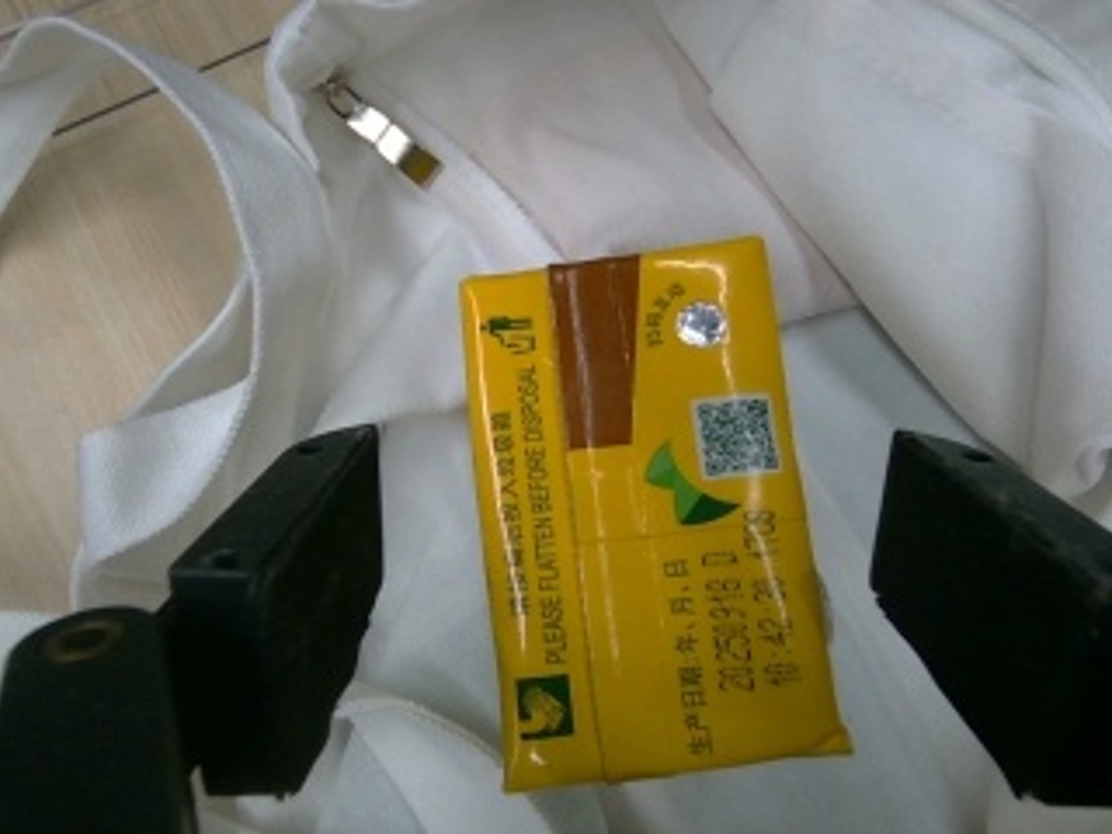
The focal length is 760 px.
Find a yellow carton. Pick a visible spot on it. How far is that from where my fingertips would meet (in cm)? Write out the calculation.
Where the fingertips would meet: at (614, 475), depth ≈ 11.2 cm
Yellow carton: at (655, 599), depth ≈ 8.8 cm
Ahead = object depth - fingertip depth = 8.8 - 11.2 = -2.4 cm
Right of the fingertips ≈ 0.3 cm
Down from the fingertips ≈ 1.3 cm
Total distance = sqrt(ahead^2 + right^2 + down^2) = sqrt((-2.4)^2 + 0.3^2 + 1.3^2) = 2.7 cm
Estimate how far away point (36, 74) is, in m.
0.181
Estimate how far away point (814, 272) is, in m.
0.201
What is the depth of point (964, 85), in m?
0.179
